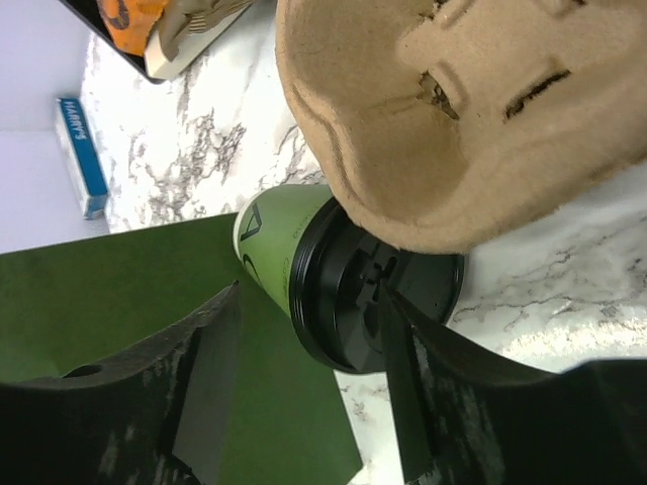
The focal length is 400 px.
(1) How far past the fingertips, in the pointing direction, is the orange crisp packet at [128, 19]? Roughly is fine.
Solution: 0.24 m
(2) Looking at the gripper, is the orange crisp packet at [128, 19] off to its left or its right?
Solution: left
